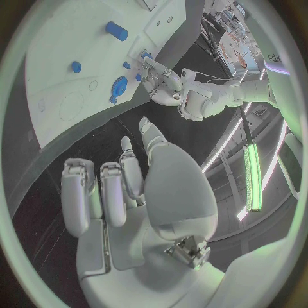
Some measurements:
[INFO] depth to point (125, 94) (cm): 33
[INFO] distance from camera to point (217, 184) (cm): 211
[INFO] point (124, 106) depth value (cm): 41
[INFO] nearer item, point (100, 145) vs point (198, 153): point (100, 145)
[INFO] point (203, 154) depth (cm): 117
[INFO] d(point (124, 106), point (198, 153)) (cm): 114
